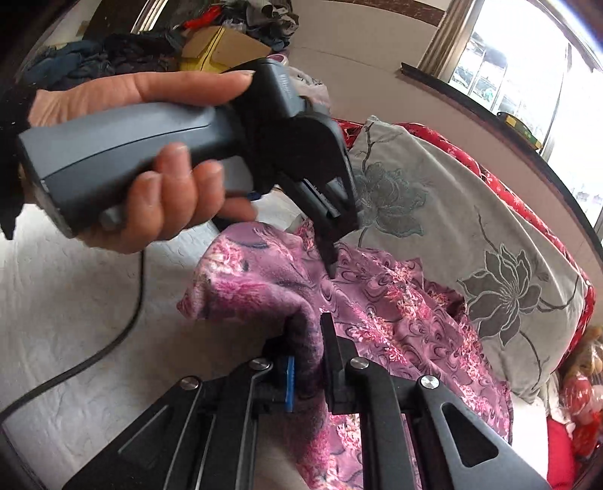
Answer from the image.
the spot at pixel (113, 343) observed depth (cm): 11.3
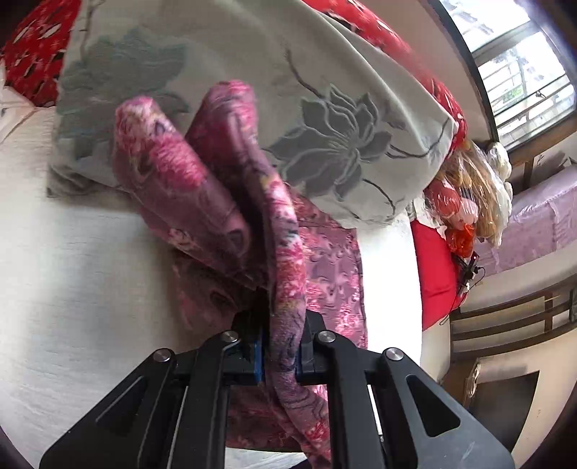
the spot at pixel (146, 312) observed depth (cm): 20.0
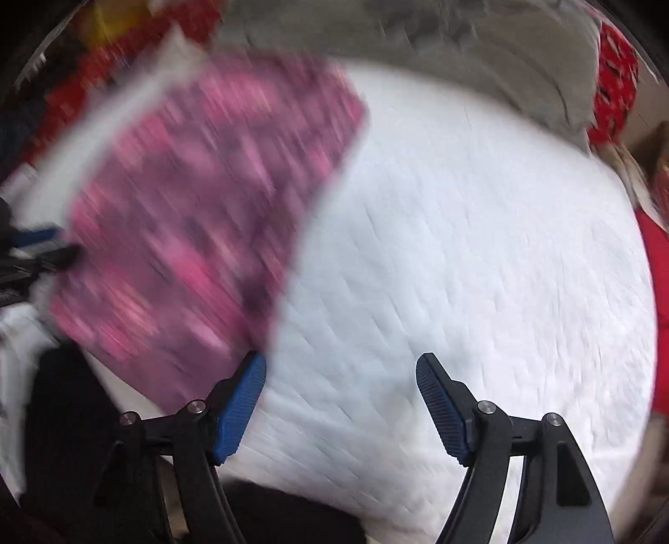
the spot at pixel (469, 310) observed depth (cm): 13.9
